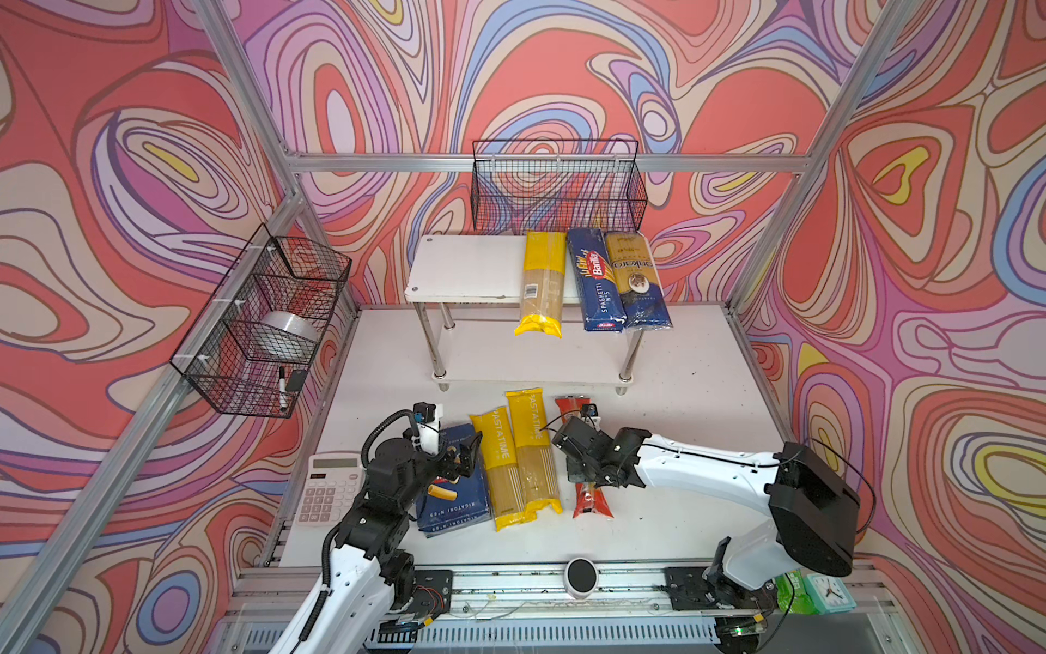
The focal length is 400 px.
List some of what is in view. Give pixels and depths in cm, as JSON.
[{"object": "yellow spaghetti bag barcode", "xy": [542, 306], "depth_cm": 70.9}, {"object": "blue clear spaghetti bag", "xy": [645, 308], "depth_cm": 70.6}, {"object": "blue Barilla spaghetti box", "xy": [603, 310], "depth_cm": 69.0}, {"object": "round black white sensor", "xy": [581, 574], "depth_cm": 72.4}, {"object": "white two-tier shelf", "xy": [470, 338], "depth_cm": 110.8}]
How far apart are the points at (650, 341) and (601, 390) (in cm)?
23.9
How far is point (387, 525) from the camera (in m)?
0.575
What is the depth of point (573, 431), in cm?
66.0
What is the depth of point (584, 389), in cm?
104.1
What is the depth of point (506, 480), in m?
0.866
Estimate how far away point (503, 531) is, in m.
0.819
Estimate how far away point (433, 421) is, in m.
0.694
